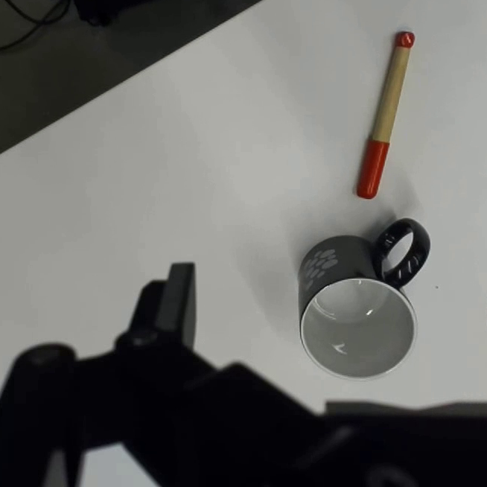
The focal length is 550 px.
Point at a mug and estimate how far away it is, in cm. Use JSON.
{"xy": [357, 316], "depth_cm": 47.8}
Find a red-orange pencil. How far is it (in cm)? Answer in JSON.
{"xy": [377, 145], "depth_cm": 46.1}
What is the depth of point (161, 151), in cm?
49.7
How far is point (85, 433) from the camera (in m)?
0.110
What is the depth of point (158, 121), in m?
0.490
